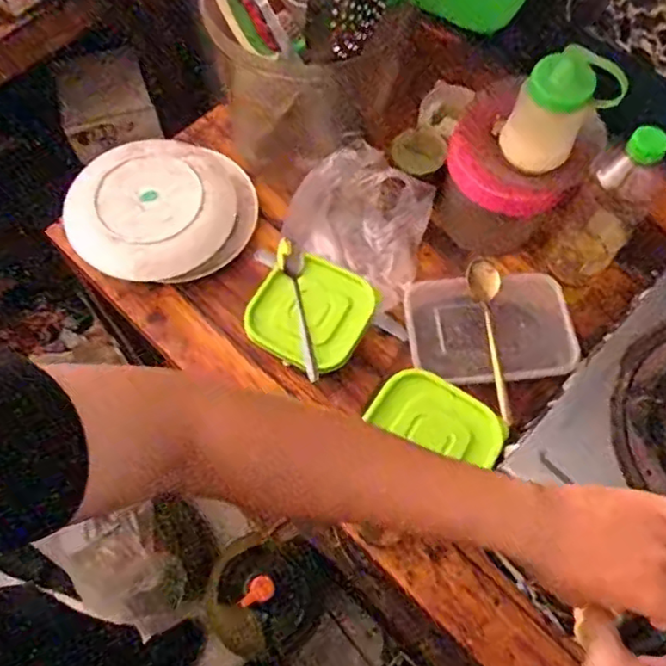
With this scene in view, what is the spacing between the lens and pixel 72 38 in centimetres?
99.3

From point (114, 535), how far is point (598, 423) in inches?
37.23

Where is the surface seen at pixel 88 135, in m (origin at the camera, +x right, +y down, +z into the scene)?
(-0.499, -0.403, 1.264)

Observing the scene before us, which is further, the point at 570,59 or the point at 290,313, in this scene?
the point at 290,313

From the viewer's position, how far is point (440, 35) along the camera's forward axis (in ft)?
2.354

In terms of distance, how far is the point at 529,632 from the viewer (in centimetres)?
61.4

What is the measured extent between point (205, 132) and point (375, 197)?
27.3cm

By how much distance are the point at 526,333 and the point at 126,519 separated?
863 millimetres

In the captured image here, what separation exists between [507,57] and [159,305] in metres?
0.531

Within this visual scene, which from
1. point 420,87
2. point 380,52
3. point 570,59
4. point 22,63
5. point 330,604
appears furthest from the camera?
point 330,604

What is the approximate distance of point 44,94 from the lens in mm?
1167

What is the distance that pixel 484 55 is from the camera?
0.774m

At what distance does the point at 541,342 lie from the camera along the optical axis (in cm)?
65.3

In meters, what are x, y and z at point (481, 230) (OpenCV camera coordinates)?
(0.185, -0.128, 0.771)

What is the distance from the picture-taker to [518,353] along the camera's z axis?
65.4cm

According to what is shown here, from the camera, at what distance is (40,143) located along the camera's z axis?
4.125 ft

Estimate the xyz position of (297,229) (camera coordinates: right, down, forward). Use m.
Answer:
(-0.044, -0.127, 0.761)

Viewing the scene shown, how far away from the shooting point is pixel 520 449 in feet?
1.870

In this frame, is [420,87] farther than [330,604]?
No

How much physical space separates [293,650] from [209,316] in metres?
1.002

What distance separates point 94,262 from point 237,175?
8.44 inches

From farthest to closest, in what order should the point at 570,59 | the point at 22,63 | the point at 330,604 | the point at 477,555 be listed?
the point at 330,604
the point at 22,63
the point at 477,555
the point at 570,59

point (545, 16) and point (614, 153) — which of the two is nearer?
point (614, 153)
